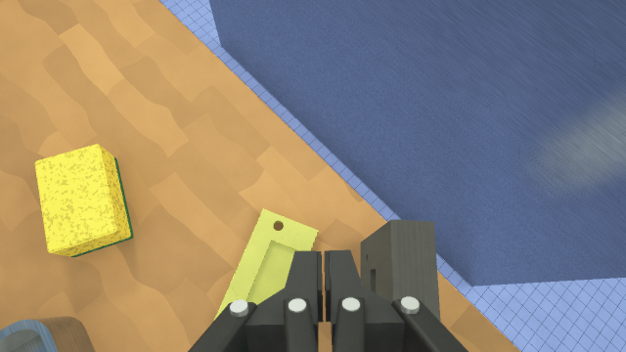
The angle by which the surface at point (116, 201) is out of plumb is 0°.
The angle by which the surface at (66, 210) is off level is 0°.
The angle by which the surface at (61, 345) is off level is 89°.
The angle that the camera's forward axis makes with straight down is 19°.
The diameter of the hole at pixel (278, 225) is 1.0 cm.
